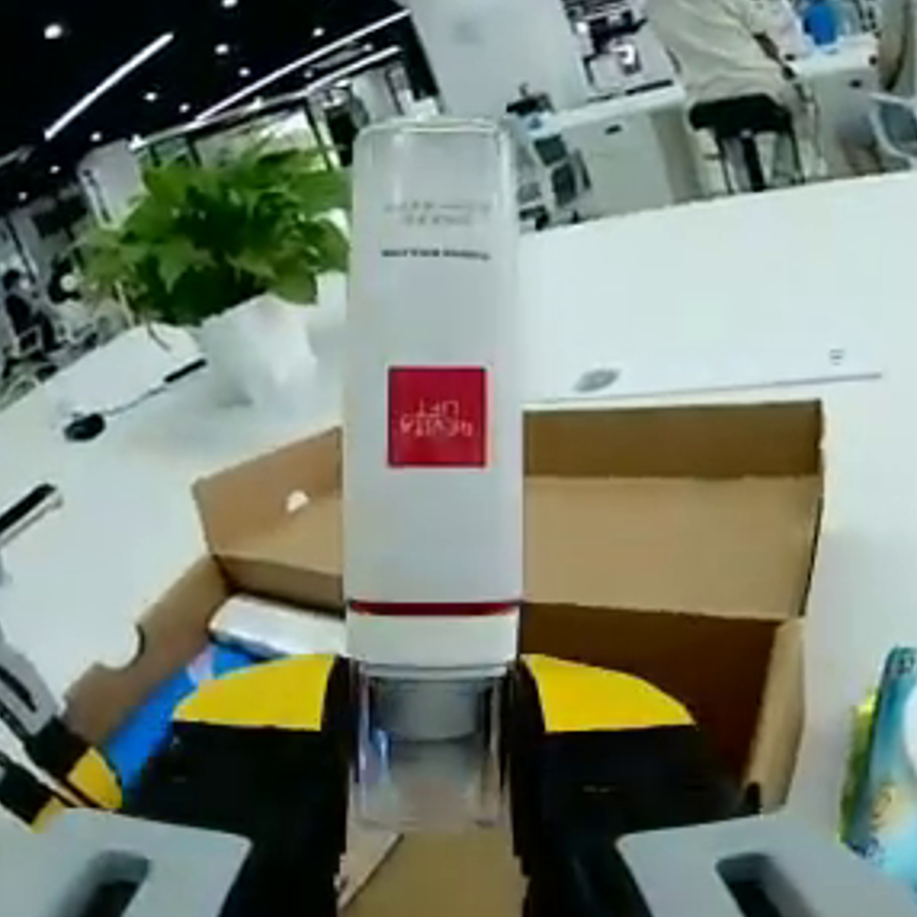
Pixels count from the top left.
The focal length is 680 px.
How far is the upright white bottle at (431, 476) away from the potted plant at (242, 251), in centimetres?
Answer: 69.8 cm
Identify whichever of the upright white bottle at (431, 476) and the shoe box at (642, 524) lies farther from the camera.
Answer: The shoe box
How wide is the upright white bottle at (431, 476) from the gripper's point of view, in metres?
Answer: 0.027 m
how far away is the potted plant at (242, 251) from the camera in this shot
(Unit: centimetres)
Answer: 75.8 cm
